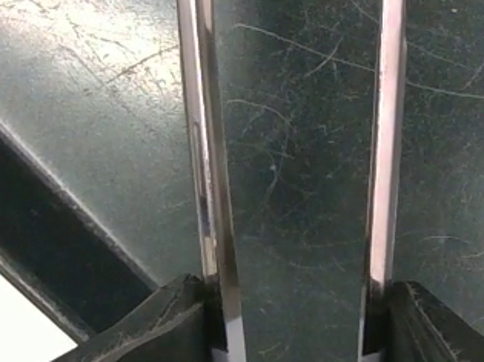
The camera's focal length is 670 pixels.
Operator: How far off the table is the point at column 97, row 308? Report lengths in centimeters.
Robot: 1.8
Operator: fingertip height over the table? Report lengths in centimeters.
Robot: 4.4
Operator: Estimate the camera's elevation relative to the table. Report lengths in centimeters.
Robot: 17.1
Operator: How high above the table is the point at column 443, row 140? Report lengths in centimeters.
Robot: 0.0
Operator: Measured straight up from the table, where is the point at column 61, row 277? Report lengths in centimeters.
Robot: 1.8
